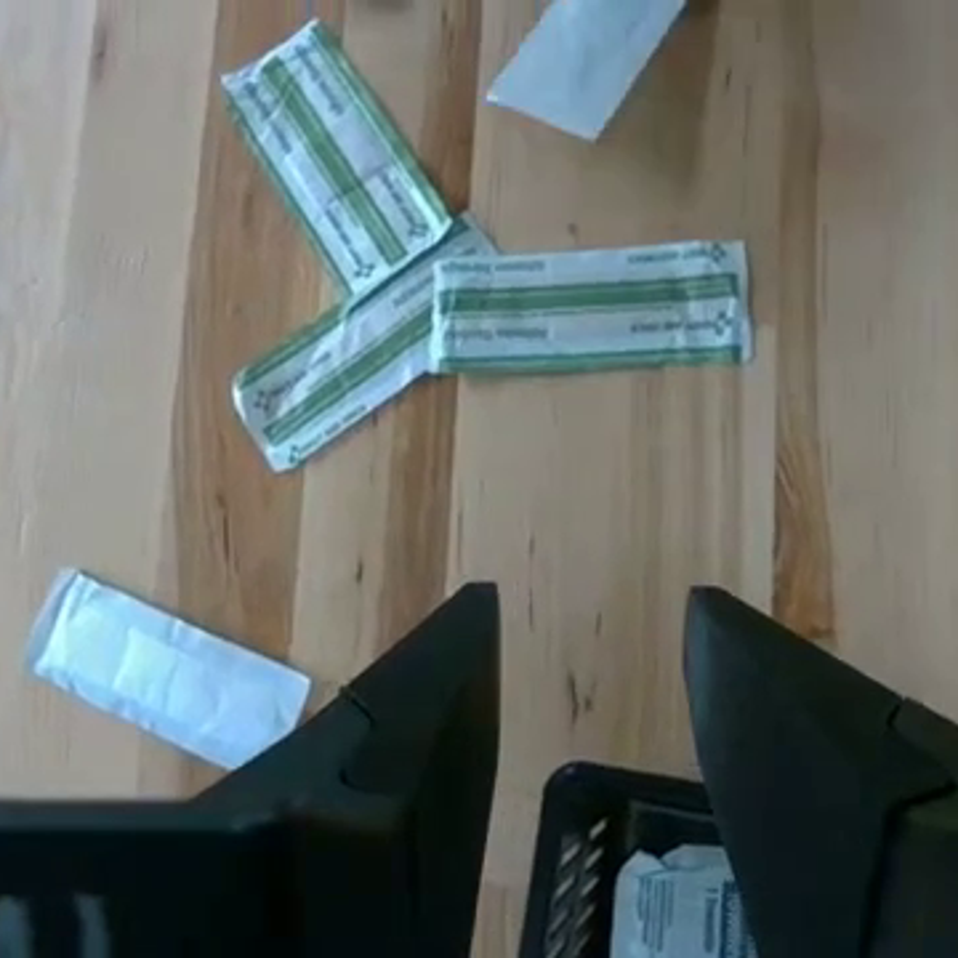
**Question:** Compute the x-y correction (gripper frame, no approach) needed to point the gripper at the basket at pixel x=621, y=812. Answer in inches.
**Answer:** right: 0.6, down: 3.9

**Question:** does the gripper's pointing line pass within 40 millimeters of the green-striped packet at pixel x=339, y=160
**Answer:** no

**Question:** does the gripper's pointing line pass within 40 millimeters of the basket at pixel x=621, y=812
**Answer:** no

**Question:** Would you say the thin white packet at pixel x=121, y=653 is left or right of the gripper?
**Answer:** left

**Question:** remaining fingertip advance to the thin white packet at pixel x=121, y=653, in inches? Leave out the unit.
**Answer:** 4.9

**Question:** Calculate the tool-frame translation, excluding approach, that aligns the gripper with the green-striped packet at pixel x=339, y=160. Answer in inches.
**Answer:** left: 2.7, up: 2.3

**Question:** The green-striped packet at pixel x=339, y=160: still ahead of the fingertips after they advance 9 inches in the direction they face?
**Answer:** no

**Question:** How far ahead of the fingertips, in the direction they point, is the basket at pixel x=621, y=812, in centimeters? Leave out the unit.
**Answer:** 8.3

